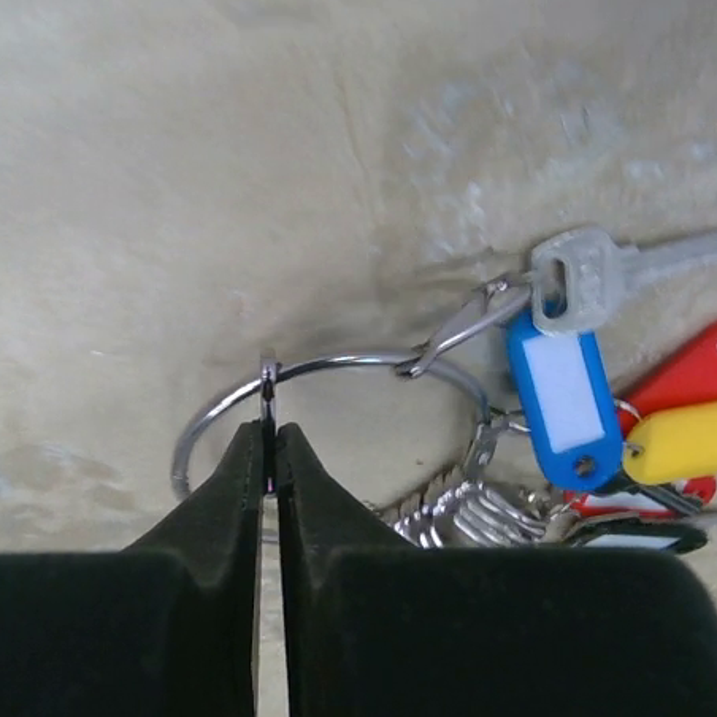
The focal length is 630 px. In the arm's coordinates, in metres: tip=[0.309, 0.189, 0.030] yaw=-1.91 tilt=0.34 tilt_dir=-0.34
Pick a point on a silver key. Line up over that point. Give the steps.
Silver key: pixel (601, 272)
Where the gripper would land: (271, 394)
Error right in the image ≈ 0.078 m
Error up in the image ≈ 0.035 m
Image right, in the arm's axes = (cos(yaw), sin(yaw)) = (cos(-1.91), sin(-1.91)) = (-0.333, -0.943)
Image up, in the arm's axes = (-sin(yaw), cos(yaw)) = (0.943, -0.333)
Move = error right · image right + error up · image up = 0.078 · (-0.333, -0.943) + 0.035 · (0.943, -0.333) = (0.007, -0.085) m
New position = tip + move = (0.309, 0.189) + (0.007, -0.085) = (0.316, 0.104) m
Length of the move = √(0.007² + (-0.085)²) = 0.085 m
Lined up already (within 0.02 m)? 0.085 ≥ 0.02, so no
